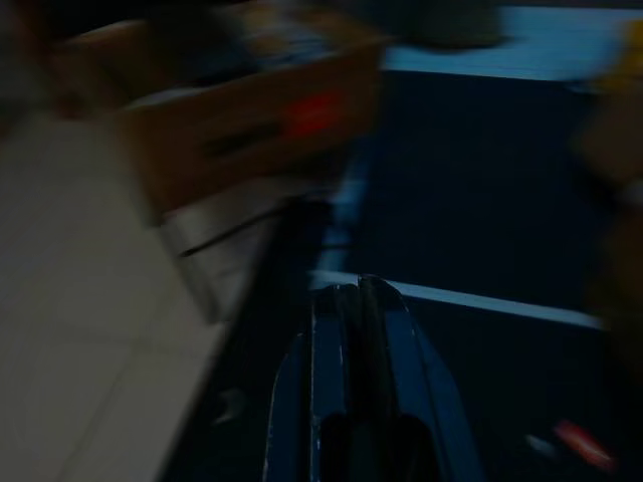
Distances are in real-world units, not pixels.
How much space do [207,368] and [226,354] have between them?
1.84 inches

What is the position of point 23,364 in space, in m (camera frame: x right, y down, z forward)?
(-0.662, 0.288, 0.914)

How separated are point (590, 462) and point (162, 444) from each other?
0.779 m

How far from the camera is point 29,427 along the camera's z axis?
0.835 metres

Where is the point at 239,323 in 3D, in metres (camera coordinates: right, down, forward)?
(-0.187, 0.204, 0.942)

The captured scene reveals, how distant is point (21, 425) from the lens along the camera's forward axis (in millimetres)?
840

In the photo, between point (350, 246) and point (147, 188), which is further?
point (350, 246)

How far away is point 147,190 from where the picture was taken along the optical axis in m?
0.608

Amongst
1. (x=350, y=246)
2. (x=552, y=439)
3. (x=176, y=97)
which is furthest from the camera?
(x=350, y=246)

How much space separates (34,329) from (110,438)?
35.1 centimetres

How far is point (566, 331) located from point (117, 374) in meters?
0.979

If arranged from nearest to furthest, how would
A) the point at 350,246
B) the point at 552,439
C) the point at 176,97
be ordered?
the point at 176,97
the point at 552,439
the point at 350,246

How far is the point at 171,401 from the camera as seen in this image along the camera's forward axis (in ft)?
2.756

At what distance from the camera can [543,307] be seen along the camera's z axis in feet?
3.075

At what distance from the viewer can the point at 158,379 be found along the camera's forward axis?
2.858 feet

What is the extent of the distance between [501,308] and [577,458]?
1.029 feet

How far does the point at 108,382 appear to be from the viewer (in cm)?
87.4

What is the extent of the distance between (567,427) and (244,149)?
0.767m

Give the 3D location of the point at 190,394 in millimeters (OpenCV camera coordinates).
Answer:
(-270, 329, 845)

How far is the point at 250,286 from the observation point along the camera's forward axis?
1.014 metres

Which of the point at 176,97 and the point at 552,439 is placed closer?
the point at 176,97

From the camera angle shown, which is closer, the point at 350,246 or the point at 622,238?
the point at 622,238

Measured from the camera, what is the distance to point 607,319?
888 mm
